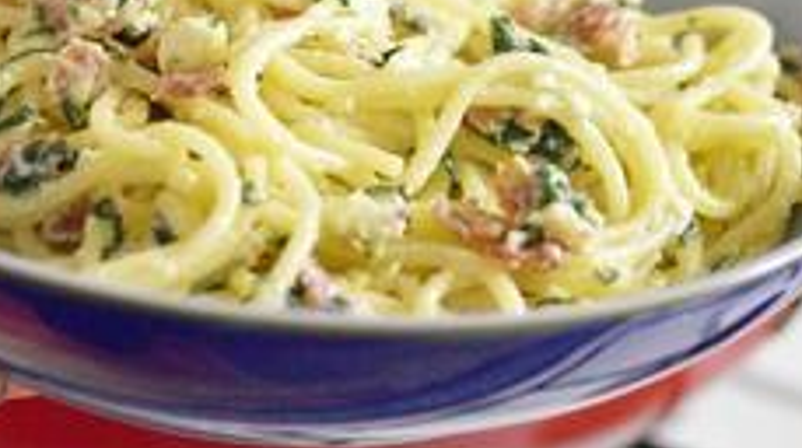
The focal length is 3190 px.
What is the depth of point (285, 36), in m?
0.52
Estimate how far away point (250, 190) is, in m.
0.49
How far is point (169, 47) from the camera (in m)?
0.51
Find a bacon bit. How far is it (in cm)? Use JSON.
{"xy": [509, 222], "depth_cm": 49.5}
